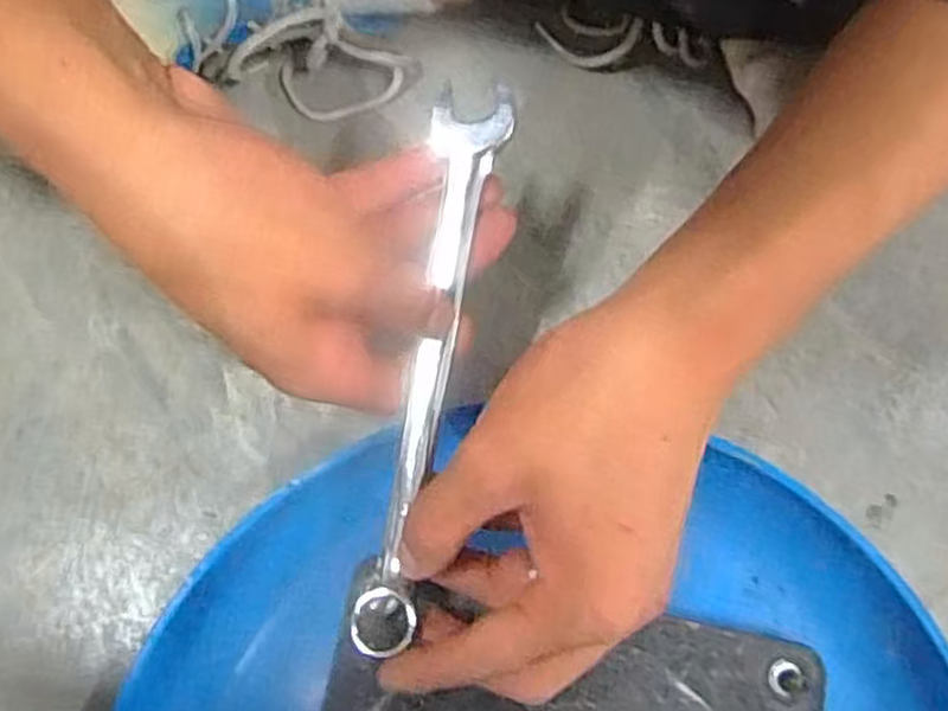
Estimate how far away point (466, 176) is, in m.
0.275
